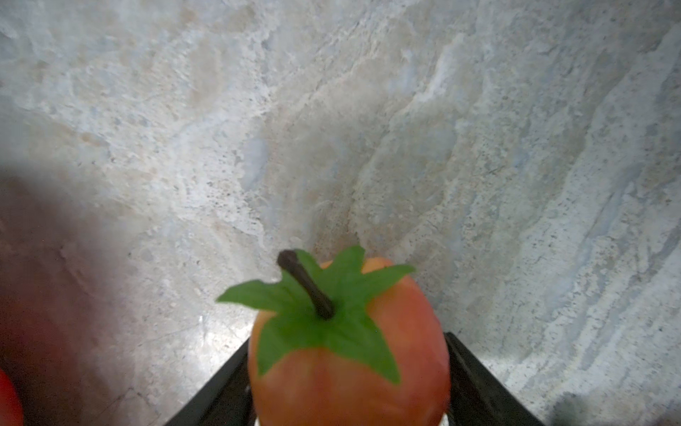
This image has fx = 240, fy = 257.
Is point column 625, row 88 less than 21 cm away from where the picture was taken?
Yes.
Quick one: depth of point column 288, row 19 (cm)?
I'd say 9.0 cm.
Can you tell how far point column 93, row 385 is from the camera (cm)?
Depth: 10.9 cm.
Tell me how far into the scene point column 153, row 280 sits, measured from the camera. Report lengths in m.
Somewhere near 0.103 m.
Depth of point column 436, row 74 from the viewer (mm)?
92 mm.
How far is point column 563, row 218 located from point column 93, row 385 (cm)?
Approximately 21.5 cm.
